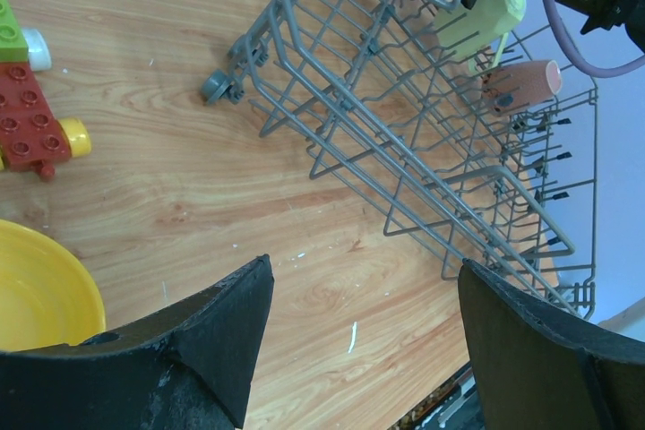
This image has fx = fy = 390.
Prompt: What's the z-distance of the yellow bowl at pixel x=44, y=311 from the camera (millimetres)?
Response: I'd say 208 millimetres.

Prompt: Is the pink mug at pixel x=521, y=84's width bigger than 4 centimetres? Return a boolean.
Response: true

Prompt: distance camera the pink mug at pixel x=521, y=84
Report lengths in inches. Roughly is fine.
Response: The pink mug at pixel x=521, y=84 sits about 23 inches away.

